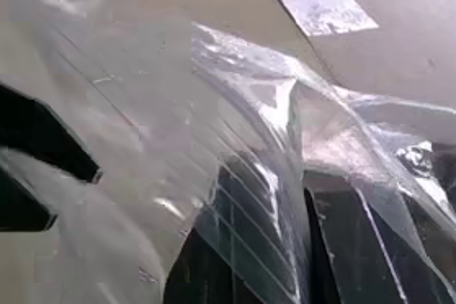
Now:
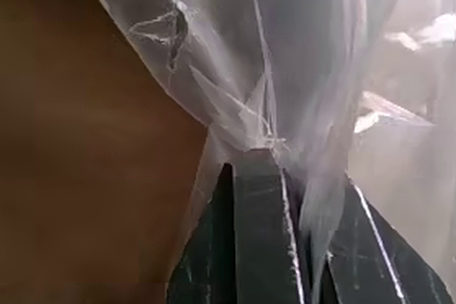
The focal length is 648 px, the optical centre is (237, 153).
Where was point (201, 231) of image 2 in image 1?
on the gripper
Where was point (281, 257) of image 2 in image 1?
on the gripper
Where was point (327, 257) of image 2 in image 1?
on the gripper
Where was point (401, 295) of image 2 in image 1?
on the gripper
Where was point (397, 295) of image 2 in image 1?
on the gripper
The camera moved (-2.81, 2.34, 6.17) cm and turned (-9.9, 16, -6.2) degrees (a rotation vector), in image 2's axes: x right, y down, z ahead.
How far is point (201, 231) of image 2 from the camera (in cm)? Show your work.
In image 1: it moves with the camera, so can't triangulate
Depth ≈ 7.7 cm
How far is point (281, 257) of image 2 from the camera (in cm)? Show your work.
In image 1: it moves with the camera, so can't triangulate
Depth ≈ 7.1 cm
